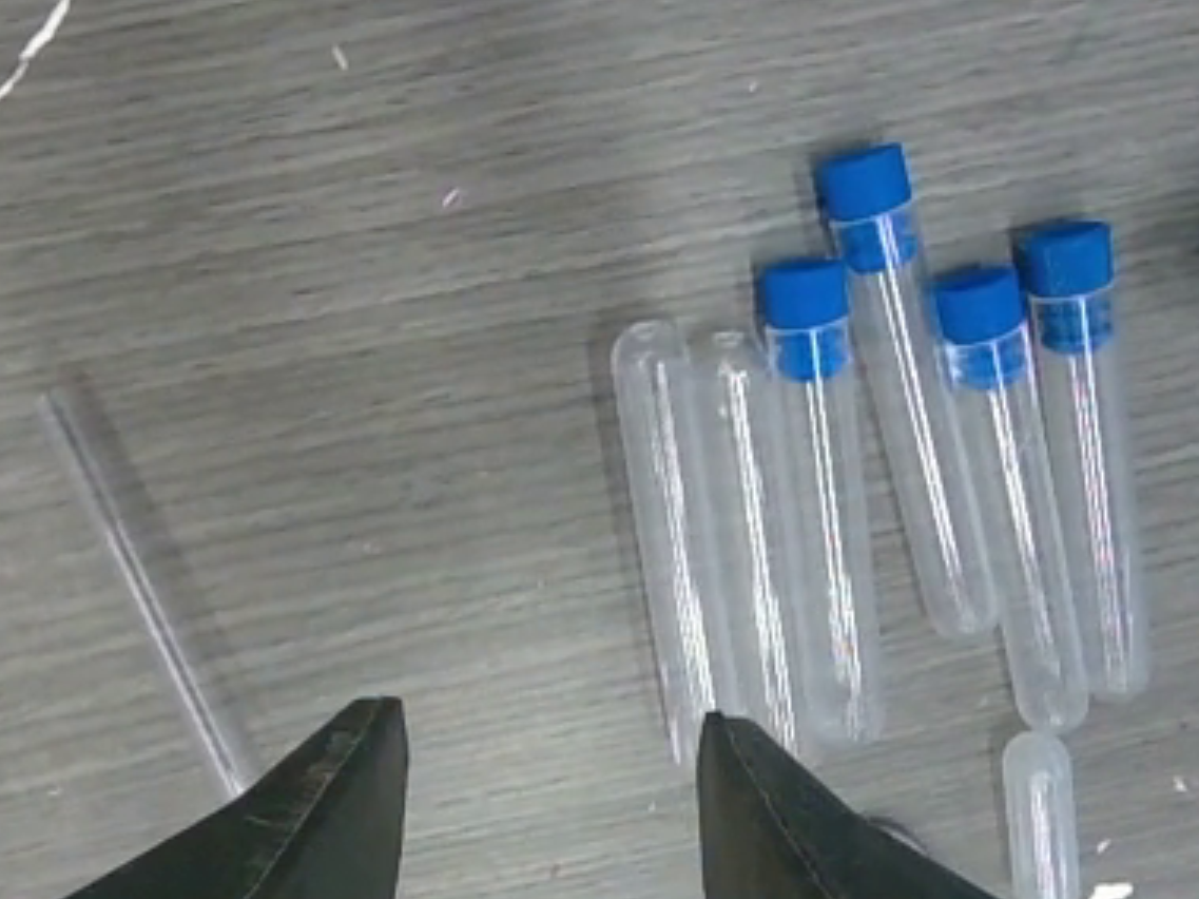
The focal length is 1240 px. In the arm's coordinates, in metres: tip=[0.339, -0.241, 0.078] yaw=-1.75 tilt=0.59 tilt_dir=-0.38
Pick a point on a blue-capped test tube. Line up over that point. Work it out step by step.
Blue-capped test tube: at (982, 318)
Spot straight below the gripper: (498, 582)
Error right in the picture ≈ 0.074 m
Error up in the picture ≈ 0.046 m
Picture right, in the arm's axes = (cos(yaw), sin(yaw)) = (cos(-1.75), sin(-1.75)) = (-0.178, -0.984)
Picture up, in the arm's axes = (-sin(yaw), cos(yaw)) = (0.984, -0.178)
Move = error right × picture right + error up × picture up = 0.074 × (-0.178, -0.984) + 0.046 × (0.984, -0.178) = (0.032, -0.081) m
New position = tip + move = (0.339, -0.241) + (0.032, -0.081) = (0.371, -0.322) m
Distance to move = √(0.032² + (-0.081)²) = 0.087 m
Lined up before the move (within 0.02 m)? 0.087 ≥ 0.02, so no
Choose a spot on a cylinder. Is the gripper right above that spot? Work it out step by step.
Cylinder: at (868, 197)
Spot straight below the gripper: (498, 582)
Error right in the picture ≈ 0.054 m
Error up in the picture ≈ 0.063 m
Picture right, in the arm's axes = (cos(yaw), sin(yaw)) = (cos(-1.75), sin(-1.75)) = (-0.178, -0.984)
Picture up, in the arm's axes = (-sin(yaw), cos(yaw)) = (0.984, -0.178)
Move = error right × picture right + error up × picture up = 0.054 × (-0.178, -0.984) + 0.063 × (0.984, -0.178) = (0.052, -0.064) m
New position = tip + move = (0.339, -0.241) + (0.052, -0.064) = (0.391, -0.305) m
Distance to move = √(0.052² + (-0.064)²) = 0.082 m
Lined up (within 0.02 m)? 0.082 ≥ 0.02, so no
